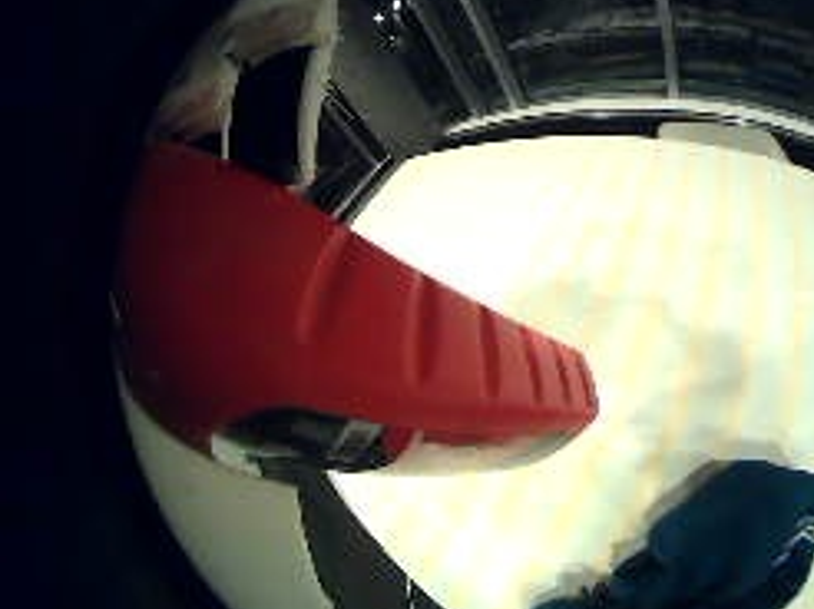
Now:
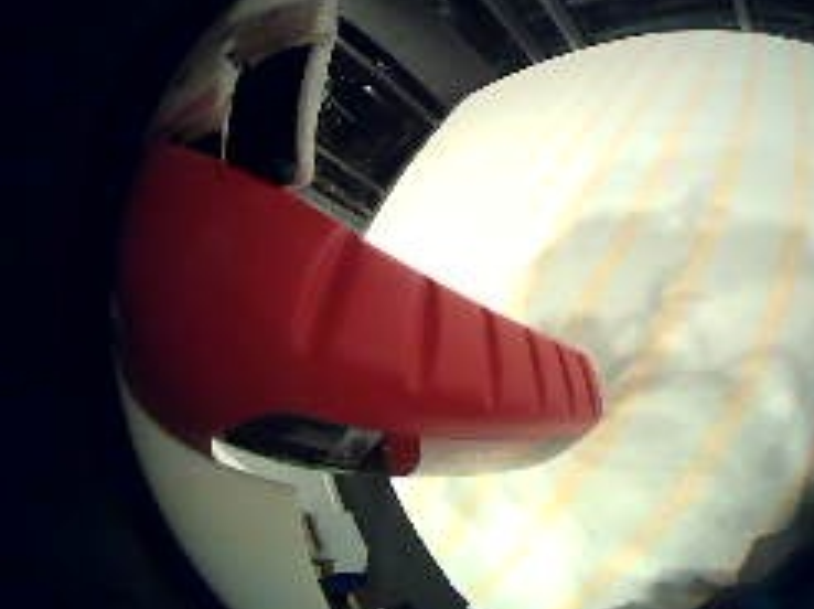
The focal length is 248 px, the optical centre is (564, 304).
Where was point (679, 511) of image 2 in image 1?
[565, 527]
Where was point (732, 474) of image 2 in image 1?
[591, 506]
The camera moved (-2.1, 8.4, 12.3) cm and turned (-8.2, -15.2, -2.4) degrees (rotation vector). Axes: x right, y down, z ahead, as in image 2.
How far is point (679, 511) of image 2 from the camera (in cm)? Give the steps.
In image 1: (565, 527)
Lens distortion: too large to triangulate
Depth ≈ 11.9 cm
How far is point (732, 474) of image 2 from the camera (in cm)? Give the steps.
In image 1: (591, 506)
Lens distortion: too large to triangulate
Depth ≈ 11.4 cm
